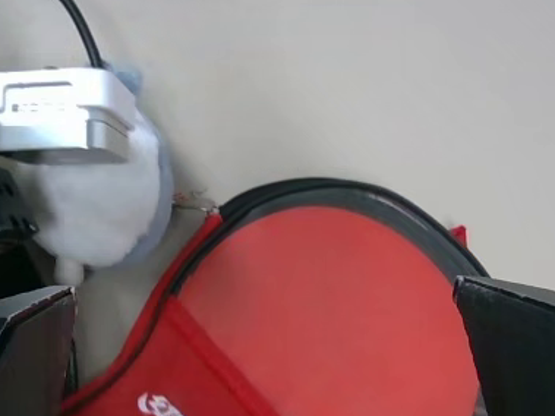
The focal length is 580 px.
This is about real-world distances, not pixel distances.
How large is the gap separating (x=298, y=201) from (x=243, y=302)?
0.237 ft

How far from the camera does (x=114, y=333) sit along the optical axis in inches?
10.26

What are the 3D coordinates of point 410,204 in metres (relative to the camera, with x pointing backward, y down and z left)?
(-0.351, -0.002, -0.076)

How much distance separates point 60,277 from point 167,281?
0.174 feet

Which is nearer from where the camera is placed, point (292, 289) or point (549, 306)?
point (549, 306)

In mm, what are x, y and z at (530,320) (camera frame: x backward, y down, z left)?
(-85, 16, -35)

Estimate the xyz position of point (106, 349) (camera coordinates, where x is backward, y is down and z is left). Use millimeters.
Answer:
(-256, 65, 78)

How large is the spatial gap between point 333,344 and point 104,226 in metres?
0.13

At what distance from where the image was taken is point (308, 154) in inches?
14.23

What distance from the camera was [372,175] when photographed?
37.2 centimetres

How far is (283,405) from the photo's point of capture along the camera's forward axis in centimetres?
26.3

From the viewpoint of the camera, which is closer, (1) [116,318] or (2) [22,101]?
(2) [22,101]

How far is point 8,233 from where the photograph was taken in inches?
7.09

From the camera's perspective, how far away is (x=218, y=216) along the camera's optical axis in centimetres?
30.4

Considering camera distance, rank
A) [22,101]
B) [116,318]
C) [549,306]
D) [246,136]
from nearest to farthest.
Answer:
[549,306]
[22,101]
[116,318]
[246,136]

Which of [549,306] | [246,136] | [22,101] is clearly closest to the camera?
[549,306]

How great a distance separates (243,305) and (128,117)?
0.12m

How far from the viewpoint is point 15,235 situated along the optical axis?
18.7 cm

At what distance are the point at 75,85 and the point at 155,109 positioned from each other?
0.17 metres

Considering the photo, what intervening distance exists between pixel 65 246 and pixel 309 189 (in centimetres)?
15.1

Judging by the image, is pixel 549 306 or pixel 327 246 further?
pixel 327 246

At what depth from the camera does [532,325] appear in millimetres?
85

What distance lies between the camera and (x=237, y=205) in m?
0.31
